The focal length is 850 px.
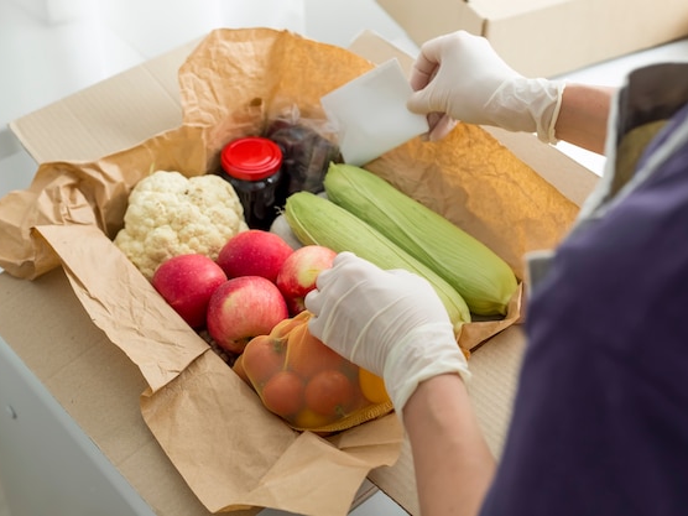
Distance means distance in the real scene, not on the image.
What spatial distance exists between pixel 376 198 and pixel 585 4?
0.41m

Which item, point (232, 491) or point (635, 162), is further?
point (232, 491)

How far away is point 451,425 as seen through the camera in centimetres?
60

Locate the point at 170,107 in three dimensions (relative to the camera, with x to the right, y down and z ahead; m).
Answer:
(-0.21, -0.19, 1.04)

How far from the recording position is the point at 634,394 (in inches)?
14.1

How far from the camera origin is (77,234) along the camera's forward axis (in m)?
0.88

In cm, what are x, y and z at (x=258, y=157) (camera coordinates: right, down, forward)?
(-10, -12, 102)

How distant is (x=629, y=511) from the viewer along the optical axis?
0.38 meters

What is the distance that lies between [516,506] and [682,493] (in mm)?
73

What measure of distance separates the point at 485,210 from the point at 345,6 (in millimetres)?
705

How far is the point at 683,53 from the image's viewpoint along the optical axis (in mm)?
1249

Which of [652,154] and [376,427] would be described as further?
[376,427]

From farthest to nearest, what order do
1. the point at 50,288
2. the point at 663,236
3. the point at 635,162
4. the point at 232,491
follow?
the point at 50,288 → the point at 232,491 → the point at 635,162 → the point at 663,236

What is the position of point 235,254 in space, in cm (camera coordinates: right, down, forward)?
(-12, 0, 92)

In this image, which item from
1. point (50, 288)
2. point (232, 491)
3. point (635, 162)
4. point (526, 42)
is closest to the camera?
point (635, 162)

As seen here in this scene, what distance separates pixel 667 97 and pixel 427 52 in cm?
52

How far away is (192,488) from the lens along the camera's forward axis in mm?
709

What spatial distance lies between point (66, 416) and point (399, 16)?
73 cm

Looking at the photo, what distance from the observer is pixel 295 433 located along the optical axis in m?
0.76

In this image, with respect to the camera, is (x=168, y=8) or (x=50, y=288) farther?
(x=168, y=8)

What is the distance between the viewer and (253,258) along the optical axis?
91cm

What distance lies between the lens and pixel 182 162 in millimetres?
1011

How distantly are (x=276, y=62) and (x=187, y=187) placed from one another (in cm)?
20
